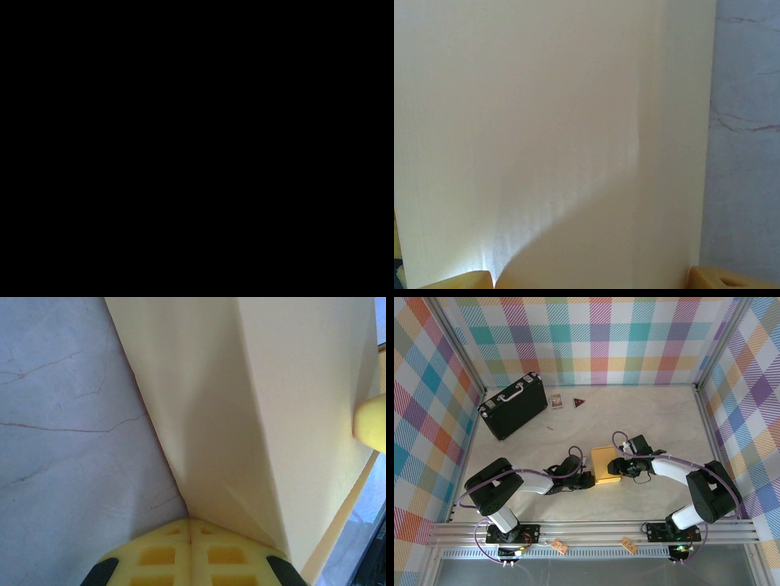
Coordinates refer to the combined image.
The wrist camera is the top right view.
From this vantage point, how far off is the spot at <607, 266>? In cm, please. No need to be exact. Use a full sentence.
Measured from the camera, the spot at <607, 266> is 7 centimeters away.
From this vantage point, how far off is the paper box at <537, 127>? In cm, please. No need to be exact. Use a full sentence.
Measured from the camera, the paper box at <537, 127> is 7 centimeters away.
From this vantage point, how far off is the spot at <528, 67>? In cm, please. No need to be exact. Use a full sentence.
Measured from the camera, the spot at <528, 67> is 7 centimeters away.
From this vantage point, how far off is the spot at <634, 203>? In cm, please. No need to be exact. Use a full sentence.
Measured from the camera, the spot at <634, 203> is 6 centimeters away.
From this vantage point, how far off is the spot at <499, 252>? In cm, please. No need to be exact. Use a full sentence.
Measured from the camera, the spot at <499, 252> is 9 centimeters away.
